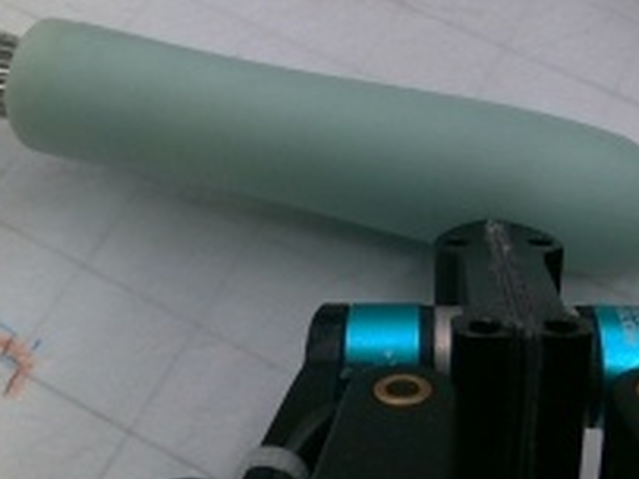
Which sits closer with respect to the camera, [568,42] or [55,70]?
[55,70]

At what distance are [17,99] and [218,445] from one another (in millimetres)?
61

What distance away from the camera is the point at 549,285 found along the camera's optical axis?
7.8cm

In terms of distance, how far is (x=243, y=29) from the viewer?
0.15 metres

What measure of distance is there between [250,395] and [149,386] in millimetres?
17

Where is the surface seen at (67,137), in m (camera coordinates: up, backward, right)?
(0.016, -0.112, -0.038)

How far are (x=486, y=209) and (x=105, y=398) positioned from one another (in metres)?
0.07

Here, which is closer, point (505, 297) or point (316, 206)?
point (505, 297)

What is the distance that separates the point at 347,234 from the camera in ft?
0.41

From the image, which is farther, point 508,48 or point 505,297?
point 508,48

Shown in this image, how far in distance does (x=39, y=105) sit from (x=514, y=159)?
0.235 feet

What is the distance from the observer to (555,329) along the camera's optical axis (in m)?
0.07

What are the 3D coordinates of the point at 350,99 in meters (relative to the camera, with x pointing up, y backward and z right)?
(0.022, -0.110, 0.005)

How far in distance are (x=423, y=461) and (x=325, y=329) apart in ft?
0.08

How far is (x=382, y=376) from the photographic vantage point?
0.239 feet

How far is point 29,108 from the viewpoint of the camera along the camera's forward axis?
111mm

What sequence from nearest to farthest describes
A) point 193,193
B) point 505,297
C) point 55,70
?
point 505,297 < point 55,70 < point 193,193

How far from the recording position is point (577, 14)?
0.464ft

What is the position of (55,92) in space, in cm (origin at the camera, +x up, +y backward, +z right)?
(2.2, -11.0, -3.9)

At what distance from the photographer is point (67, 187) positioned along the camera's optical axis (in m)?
0.13

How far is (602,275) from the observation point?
10.0 centimetres

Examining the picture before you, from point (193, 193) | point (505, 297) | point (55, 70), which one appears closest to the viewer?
point (505, 297)

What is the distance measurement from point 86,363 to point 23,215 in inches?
1.23
